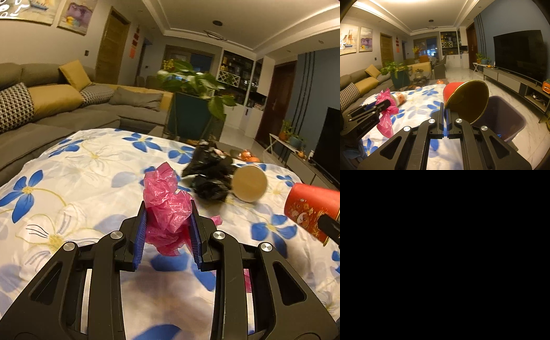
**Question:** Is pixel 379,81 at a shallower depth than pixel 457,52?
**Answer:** yep

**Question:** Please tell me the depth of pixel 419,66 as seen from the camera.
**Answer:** 2.06 m

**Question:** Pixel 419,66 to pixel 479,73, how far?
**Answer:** 2.15 m

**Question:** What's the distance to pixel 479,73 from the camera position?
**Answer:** 2.84 m

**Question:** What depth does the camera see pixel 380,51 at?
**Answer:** 1.99 m

